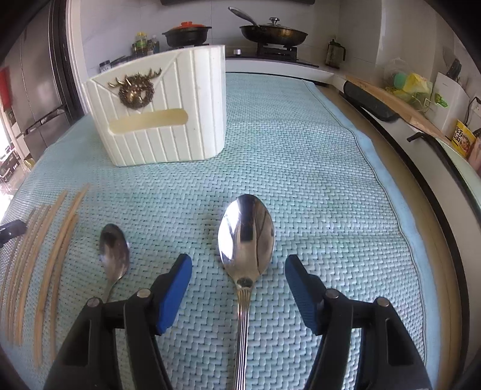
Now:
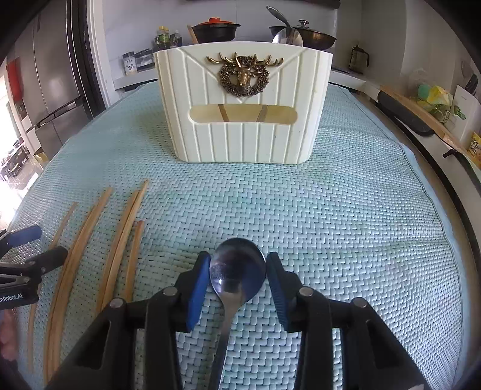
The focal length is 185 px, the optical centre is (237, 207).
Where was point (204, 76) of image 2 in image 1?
[111, 97]
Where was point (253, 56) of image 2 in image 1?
[138, 74]
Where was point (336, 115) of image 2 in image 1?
[282, 108]
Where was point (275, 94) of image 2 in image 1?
[164, 100]
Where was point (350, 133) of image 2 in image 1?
[286, 123]
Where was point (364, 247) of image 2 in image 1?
hidden
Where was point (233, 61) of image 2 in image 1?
[124, 82]
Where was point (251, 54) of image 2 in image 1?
[136, 72]
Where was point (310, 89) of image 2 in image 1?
[193, 88]
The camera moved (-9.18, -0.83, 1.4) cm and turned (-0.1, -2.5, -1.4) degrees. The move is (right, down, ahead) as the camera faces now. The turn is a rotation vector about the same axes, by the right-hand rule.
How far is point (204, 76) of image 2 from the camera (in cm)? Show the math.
Match in image 1: (111, 97)
Lens distortion: too large to triangulate
Depth ~ 11.9 cm
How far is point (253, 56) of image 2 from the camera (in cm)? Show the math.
Match in image 1: (138, 74)
Lens distortion: too large to triangulate
Depth ~ 10.4 cm
